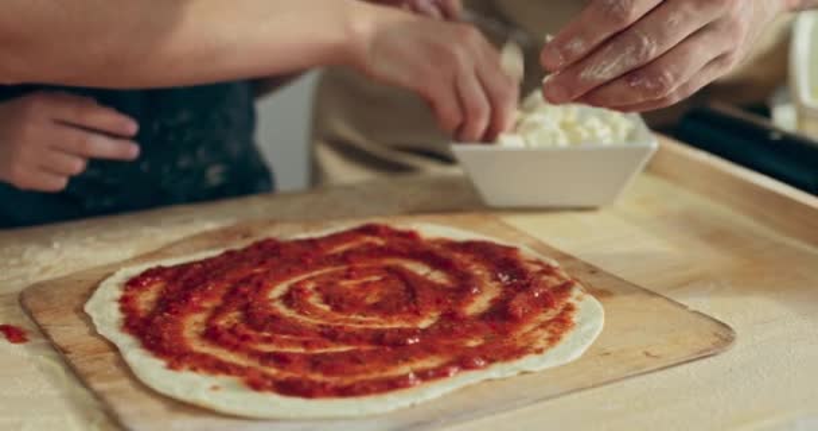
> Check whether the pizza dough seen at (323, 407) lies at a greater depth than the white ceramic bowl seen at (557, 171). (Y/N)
N
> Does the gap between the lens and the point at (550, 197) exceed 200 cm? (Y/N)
N
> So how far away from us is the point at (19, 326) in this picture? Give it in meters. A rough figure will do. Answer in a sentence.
Looking through the camera, the point at (19, 326) is about 1.02 m away.
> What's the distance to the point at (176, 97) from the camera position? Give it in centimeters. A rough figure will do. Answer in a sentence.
Along the camera's viewing axis, the point at (176, 97) is 128 cm out.
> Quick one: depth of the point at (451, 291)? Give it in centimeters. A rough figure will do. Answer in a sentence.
The point at (451, 291) appears at a camera distance of 105 cm.
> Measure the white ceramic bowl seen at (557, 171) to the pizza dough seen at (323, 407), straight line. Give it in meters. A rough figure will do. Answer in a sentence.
The estimated distance from the pizza dough seen at (323, 407) to the white ceramic bowl seen at (557, 171) is 0.35 m.
